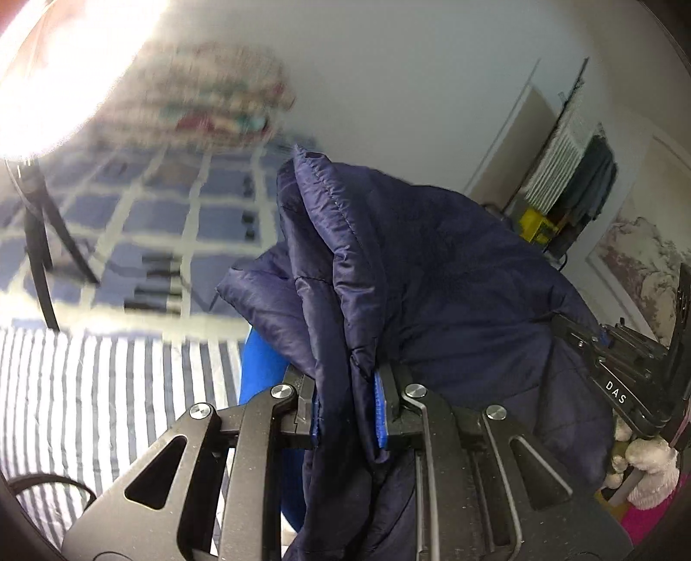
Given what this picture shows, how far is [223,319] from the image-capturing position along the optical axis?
1.022 ft

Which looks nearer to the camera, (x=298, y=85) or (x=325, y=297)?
(x=325, y=297)

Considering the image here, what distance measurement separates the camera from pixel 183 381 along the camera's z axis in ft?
0.72

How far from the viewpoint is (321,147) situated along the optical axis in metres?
1.21

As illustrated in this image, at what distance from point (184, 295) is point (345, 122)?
1164 mm

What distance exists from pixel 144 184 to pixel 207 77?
1.017 ft

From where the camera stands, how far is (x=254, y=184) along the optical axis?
60.3 cm

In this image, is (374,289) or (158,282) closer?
(374,289)

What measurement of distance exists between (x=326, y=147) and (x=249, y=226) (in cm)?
92.8

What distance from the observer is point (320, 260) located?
0.12 m

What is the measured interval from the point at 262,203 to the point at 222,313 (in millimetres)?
316

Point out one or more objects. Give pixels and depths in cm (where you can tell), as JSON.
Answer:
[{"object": "blue checked blanket", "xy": [151, 225], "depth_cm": 37.3}, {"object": "striped sheet", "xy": [108, 410]}, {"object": "navy quilted jacket", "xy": [423, 276]}]

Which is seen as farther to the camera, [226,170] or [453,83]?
[453,83]

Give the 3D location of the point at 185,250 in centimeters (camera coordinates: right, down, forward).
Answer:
(-25.9, -3.7, 37.0)

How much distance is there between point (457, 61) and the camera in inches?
40.43

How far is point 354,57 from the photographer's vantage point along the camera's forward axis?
36.54 inches

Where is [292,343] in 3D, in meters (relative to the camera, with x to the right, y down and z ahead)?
(-0.022, 0.027, 0.101)

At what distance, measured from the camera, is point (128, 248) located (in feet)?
1.02
